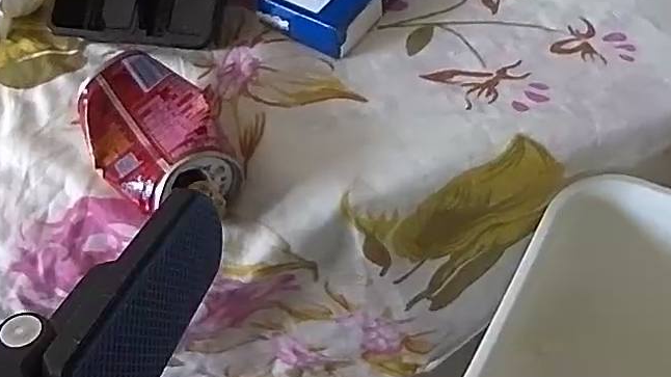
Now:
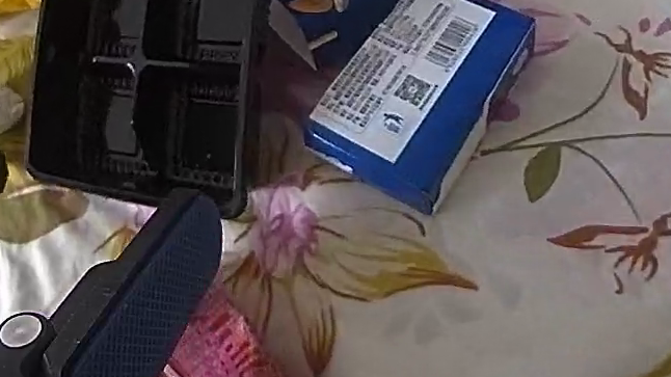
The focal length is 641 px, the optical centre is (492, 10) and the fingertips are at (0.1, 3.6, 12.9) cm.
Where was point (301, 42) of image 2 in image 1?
out of view
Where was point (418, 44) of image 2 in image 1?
out of view
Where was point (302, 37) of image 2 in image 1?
out of view
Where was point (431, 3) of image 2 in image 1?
out of view
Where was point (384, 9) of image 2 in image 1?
out of view
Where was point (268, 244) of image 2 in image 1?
[222, 80]
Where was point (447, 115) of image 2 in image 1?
out of view
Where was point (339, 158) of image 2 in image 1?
[279, 15]
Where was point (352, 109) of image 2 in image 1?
out of view
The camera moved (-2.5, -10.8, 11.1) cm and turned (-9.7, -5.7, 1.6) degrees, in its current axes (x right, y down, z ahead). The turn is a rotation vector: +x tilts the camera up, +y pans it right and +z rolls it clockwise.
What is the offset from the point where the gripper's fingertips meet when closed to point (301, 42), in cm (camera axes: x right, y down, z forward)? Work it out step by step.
Match in image 1: out of view, so can't triangulate
Depth: about 26.2 cm
Right of the camera: about -8.0 cm
Down from the camera: about 1.3 cm
Offset = (right, down, depth) - fingertips = (-8.0, 1.3, 26.2) - (0.1, 3.6, 12.9) = (-8.1, -2.3, 13.3) cm
If I closed now, would that point be between the fingertips? no
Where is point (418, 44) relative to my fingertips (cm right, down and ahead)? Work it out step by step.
Match in image 1: out of view, so can't triangulate
Depth: about 25.6 cm
Right of the camera = (x - centre x) * depth / focal length = (418 - 492) * 25.6 / 641 = -3.0 cm
Down from the camera = (y - centre y) * depth / focal length = (44 - 10) * 25.6 / 641 = 1.4 cm
Offset = (right, down, depth) - fingertips = (-3.0, 1.4, 25.6) - (0.1, 3.6, 12.9) = (-3.1, -2.2, 12.7) cm
If I closed now, would that point be between the fingertips? no
